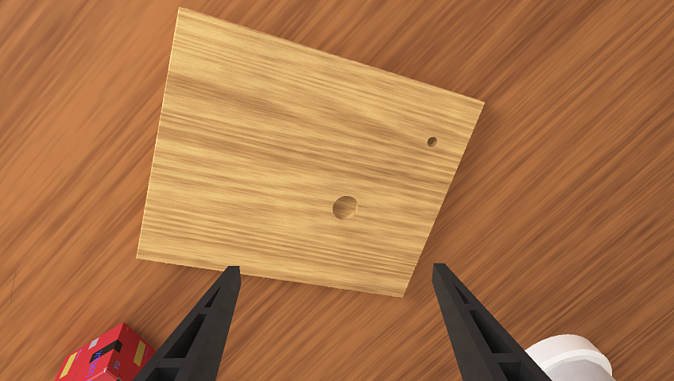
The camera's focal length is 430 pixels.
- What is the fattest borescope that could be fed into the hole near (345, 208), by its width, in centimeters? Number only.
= 1.6
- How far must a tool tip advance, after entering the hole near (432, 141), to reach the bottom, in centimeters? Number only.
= 0.4
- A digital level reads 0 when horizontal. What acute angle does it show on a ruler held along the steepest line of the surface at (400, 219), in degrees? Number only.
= 0
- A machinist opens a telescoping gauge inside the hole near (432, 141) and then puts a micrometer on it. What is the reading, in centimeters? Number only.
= 0.6
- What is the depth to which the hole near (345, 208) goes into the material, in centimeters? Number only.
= 0.5
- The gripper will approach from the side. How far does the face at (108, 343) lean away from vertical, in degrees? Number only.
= 0
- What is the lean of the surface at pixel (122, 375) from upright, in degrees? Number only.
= 0
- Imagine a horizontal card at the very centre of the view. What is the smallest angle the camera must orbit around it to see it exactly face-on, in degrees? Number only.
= 26
